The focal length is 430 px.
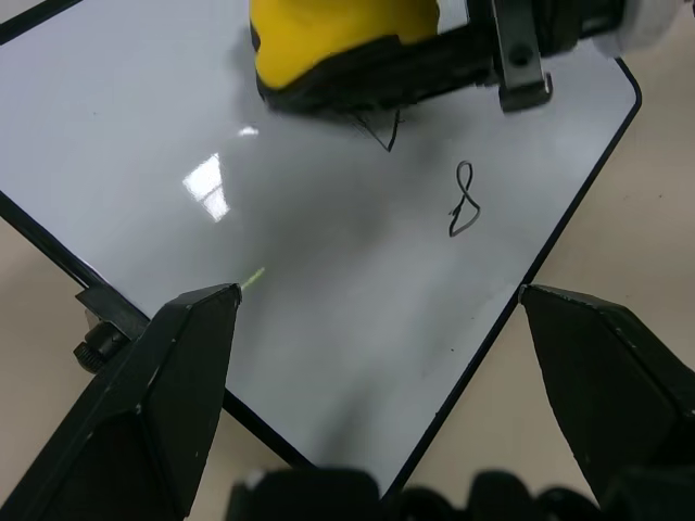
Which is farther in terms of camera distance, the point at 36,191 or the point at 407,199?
the point at 407,199

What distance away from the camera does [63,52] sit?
13.3 cm

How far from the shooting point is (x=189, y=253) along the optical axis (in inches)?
5.56

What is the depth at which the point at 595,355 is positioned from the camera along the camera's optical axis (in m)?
0.076

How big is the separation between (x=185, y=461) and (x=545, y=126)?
221mm

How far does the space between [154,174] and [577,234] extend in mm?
197

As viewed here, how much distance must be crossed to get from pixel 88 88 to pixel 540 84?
0.444ft

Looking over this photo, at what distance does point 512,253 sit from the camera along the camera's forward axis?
0.199 m

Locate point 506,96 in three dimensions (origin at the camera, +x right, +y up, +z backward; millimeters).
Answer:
(44, 46, -119)

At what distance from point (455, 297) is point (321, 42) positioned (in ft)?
0.364

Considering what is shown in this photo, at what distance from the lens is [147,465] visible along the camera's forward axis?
0.206ft

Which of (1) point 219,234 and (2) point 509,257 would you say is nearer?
(1) point 219,234

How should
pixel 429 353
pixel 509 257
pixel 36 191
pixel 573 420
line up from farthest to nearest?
pixel 509 257
pixel 429 353
pixel 36 191
pixel 573 420

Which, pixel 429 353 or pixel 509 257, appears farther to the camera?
pixel 509 257

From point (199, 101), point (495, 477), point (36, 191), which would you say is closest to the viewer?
point (495, 477)

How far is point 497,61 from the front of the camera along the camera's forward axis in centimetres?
11.9

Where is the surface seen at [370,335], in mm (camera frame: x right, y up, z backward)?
(9, -28, -165)

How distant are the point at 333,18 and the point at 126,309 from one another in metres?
0.113

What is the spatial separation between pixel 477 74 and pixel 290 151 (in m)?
0.070

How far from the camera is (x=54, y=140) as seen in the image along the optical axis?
0.423ft

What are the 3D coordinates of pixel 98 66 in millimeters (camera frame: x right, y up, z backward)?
(-80, 63, -137)

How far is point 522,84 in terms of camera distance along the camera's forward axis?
4.55 inches

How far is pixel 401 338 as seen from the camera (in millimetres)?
170
